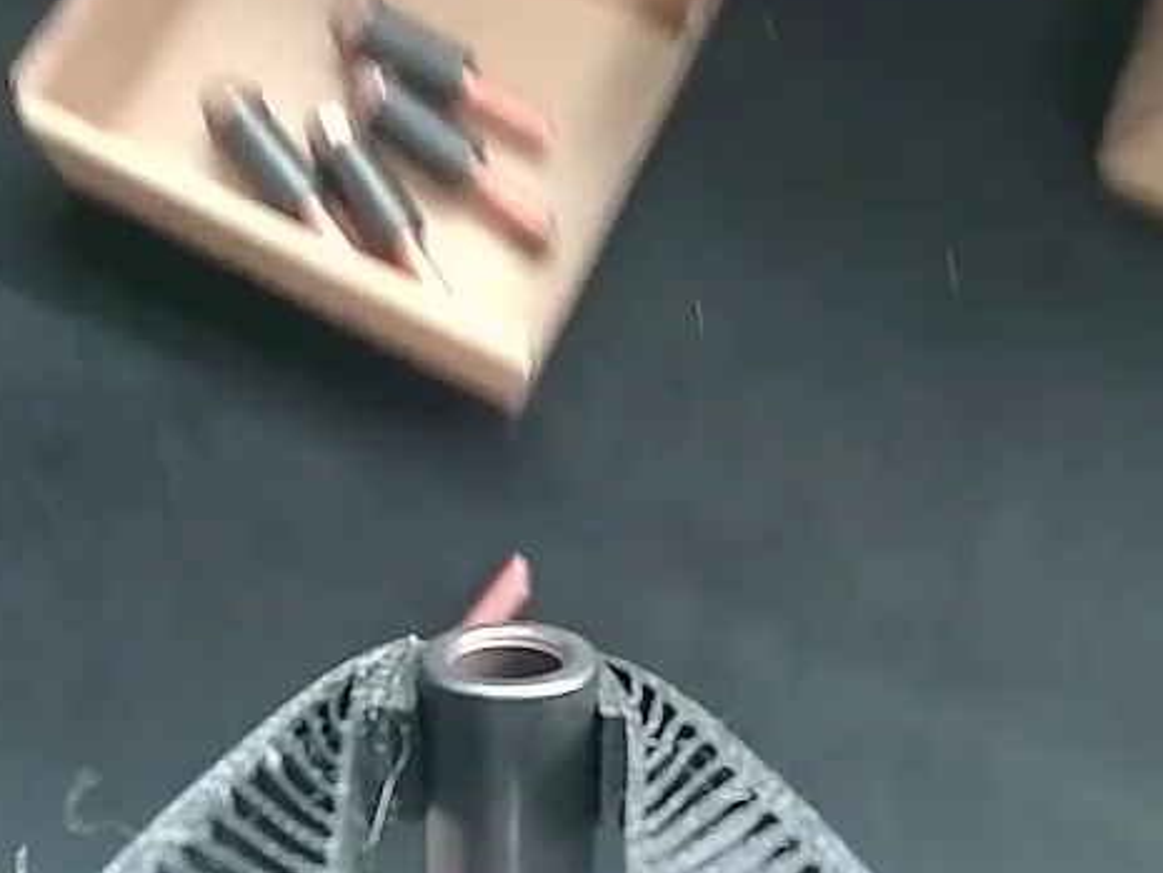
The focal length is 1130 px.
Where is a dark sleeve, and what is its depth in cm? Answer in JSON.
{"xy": [498, 824], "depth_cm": 12.1}
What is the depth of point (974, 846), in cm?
33.6
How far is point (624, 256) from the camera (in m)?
0.366
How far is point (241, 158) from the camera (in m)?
0.338
